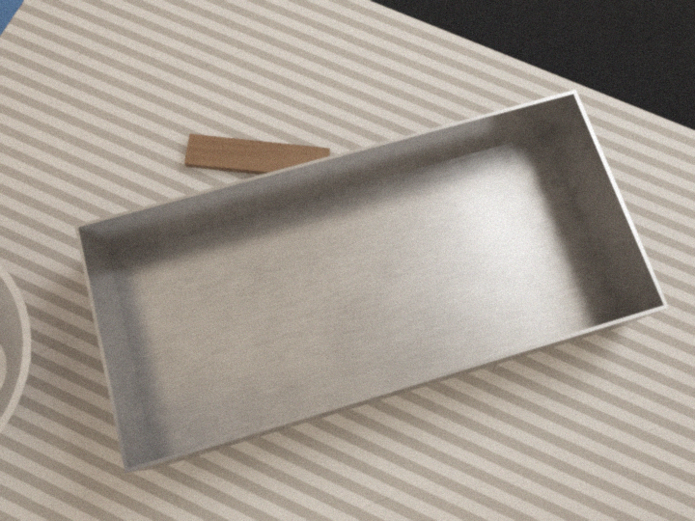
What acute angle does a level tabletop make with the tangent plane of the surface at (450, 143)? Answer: 90 degrees
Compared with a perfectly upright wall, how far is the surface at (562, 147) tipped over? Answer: 0 degrees
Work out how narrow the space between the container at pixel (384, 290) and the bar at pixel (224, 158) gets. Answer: 0.8 cm
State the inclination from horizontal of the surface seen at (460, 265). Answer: 0 degrees
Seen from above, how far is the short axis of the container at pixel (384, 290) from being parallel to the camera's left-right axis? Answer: 70 degrees
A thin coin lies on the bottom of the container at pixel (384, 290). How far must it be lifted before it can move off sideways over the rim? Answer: 6.0 cm
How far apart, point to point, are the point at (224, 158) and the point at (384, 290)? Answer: 15.3 cm
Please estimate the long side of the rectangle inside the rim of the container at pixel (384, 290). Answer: 33.5 cm
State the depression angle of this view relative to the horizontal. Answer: 75 degrees
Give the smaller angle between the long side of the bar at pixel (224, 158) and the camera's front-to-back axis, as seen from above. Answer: 87 degrees
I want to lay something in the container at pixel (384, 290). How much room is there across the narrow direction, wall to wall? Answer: 15.1 cm
